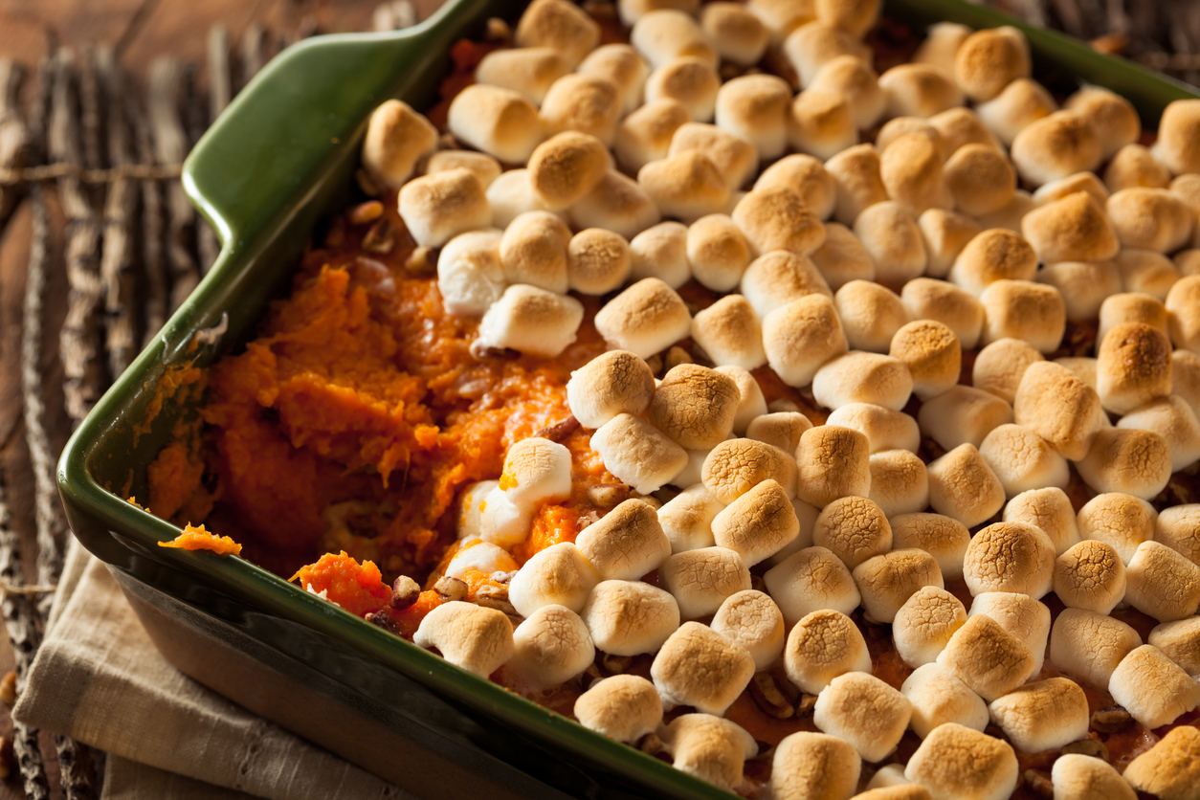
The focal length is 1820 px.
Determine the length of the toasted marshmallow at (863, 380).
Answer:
0.015 metres.
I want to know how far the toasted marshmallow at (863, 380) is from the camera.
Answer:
0.273 metres.
